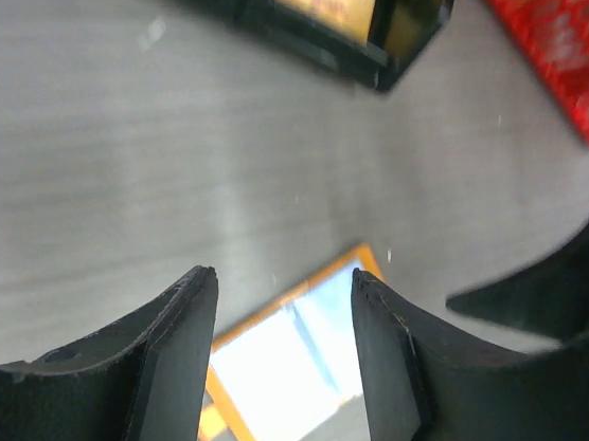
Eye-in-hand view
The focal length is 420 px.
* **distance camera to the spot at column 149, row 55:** 27cm
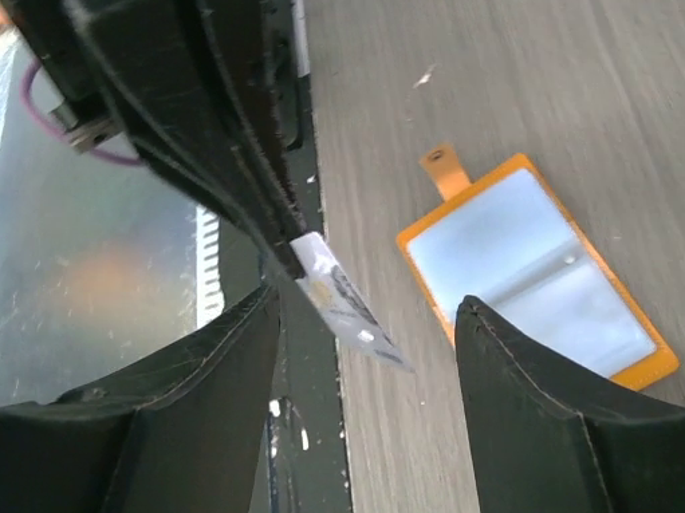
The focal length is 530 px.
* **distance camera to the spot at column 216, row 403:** 9cm
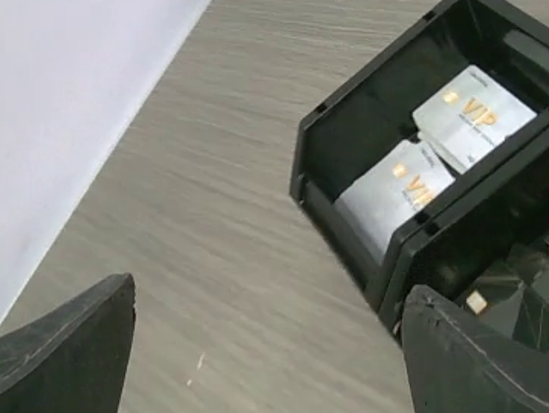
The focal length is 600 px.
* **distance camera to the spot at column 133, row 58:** 68cm
